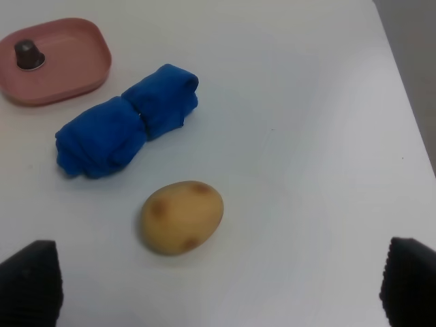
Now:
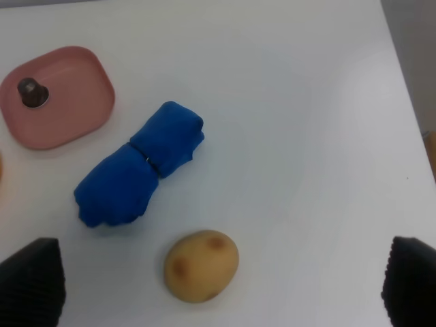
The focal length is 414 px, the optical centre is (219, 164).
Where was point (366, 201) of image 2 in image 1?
[358, 176]
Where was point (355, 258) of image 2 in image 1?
[345, 228]
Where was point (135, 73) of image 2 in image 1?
[133, 48]
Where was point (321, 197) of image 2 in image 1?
[312, 169]
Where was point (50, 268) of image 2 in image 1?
on the gripper
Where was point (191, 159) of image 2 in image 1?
[182, 124]
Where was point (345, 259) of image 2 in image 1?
[335, 228]
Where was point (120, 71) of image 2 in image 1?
[119, 45]
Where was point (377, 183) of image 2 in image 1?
[370, 161]
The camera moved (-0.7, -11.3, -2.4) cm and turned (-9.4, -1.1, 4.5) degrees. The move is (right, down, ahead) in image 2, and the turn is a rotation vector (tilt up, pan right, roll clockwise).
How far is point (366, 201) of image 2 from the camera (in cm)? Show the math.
In image 1: (358, 176)
Lens distortion: small
Corrected for the turn = (358, 176) rotated by (9.4, 1.1, -4.5) degrees = (366, 96)
Parallax in y = 96 - 201 = -105 px
Pixels from centre = 96 - 164 = -68 px
Depth = (focal length * move down - pixels from centre * move ahead) / parallax = (414 * (-11.3) - (-68) * (-2.4)) / (-105) = (-4678.2 - 163.2) / (-105) = -4841.4 / (-105) = 46.1 cm
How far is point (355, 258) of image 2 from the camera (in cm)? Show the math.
In image 1: (345, 228)
Lens distortion: small
Corrected for the turn = (345, 228) rotated by (9.4, 1.1, -4.5) degrees = (354, 150)
Parallax in y = 150 - 258 = -108 px
Pixels from centre = 150 - 164 = -14 px
Depth = (focal length * move down - pixels from centre * move ahead) / parallax = (414 * (-11.3) - (-14) * (-2.4)) / (-108) = (-4678.2 - 33.6) / (-108) = -4711.8 / (-108) = 43.6 cm
